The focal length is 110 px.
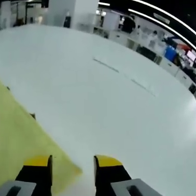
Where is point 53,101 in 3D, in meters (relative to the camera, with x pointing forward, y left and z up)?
(0.218, 0.092, -0.007)

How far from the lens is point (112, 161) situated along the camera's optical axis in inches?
3.42

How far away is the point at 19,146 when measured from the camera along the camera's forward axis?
122mm

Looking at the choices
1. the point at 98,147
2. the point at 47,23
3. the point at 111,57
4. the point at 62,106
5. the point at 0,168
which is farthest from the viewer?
the point at 47,23

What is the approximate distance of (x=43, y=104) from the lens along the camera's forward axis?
0.206 metres

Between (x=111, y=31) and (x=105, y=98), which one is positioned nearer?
(x=105, y=98)

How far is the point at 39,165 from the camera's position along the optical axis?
70mm

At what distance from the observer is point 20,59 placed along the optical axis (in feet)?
1.044

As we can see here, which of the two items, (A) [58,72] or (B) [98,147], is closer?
(B) [98,147]

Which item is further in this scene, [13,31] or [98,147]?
[13,31]

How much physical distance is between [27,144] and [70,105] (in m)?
0.118

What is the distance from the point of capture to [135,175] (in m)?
0.152

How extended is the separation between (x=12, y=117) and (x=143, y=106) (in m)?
0.325

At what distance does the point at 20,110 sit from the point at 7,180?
0.132m

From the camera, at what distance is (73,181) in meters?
0.120

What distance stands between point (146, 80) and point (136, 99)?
0.199 metres

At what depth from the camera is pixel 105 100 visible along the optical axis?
270 mm

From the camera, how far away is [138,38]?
1894 millimetres

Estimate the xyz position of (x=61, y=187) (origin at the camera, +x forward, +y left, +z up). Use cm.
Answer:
(10.6, 4.3, -12.0)

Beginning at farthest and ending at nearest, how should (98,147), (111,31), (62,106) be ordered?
(111,31), (62,106), (98,147)

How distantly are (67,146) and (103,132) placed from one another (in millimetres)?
73

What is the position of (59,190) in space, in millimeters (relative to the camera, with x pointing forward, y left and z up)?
(101, 44, -124)

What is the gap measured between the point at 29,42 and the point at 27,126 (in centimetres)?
56.5
